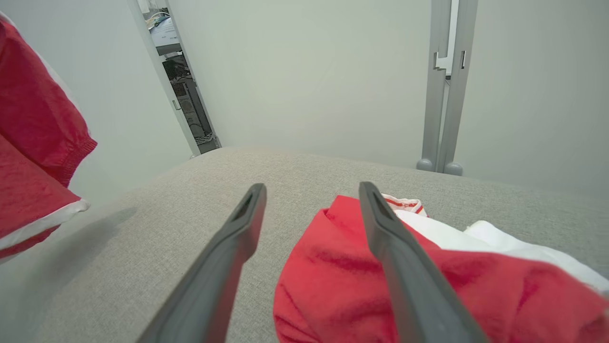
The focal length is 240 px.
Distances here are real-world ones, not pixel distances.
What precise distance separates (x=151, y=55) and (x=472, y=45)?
91.5cm

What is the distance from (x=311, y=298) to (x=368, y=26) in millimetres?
613

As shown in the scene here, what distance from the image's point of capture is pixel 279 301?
0.15 meters

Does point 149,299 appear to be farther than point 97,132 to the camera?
No

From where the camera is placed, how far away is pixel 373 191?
100 mm

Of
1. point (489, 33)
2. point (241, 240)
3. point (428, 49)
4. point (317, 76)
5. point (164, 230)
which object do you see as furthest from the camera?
point (317, 76)

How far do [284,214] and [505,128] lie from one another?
1.693 feet

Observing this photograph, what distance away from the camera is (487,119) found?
1.672 feet

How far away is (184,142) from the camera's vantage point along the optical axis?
91.1 cm

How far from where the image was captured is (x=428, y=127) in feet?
1.94

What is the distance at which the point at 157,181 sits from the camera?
50.4 centimetres

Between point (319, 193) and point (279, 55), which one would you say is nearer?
point (319, 193)

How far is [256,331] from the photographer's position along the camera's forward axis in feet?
0.62

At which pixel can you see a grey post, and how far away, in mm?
[434,105], 560 mm

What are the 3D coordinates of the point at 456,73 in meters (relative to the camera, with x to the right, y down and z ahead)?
(0.329, -0.212, 0.503)

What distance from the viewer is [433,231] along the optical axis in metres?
0.17

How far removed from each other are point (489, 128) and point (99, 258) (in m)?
0.75

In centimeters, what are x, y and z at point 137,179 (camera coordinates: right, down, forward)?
(-58.7, 3.0, 80.8)
